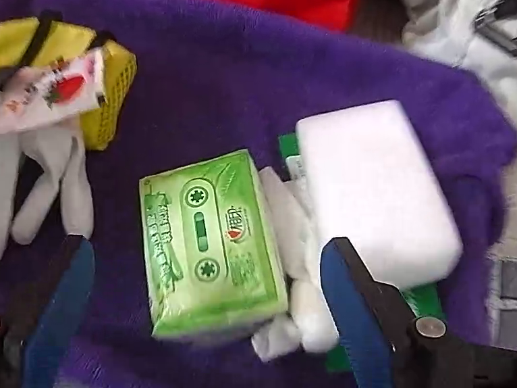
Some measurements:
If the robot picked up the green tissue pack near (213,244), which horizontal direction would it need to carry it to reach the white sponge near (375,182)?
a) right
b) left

a)

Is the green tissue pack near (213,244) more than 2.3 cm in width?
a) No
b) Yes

b)

